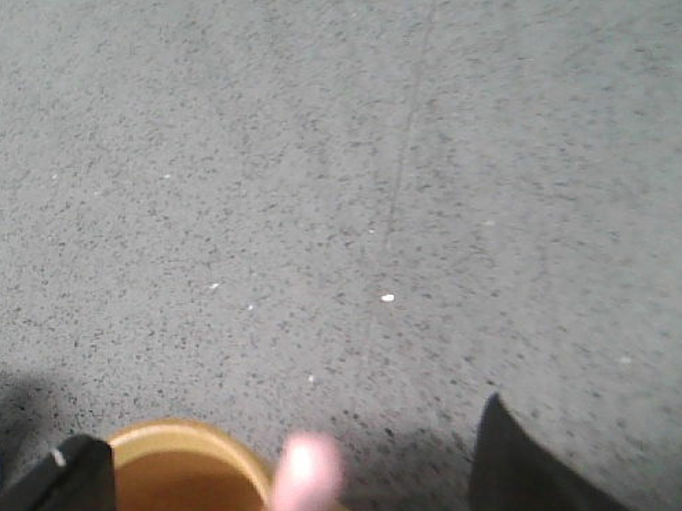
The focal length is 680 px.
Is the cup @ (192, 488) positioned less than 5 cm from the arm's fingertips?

No.

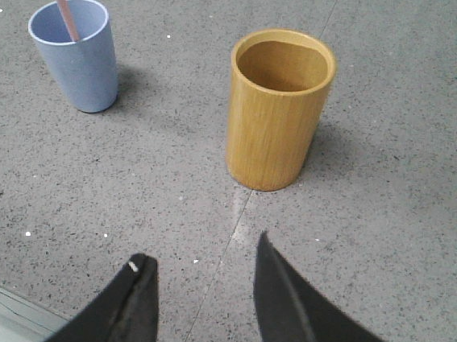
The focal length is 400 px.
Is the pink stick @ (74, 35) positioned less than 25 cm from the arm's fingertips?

No.

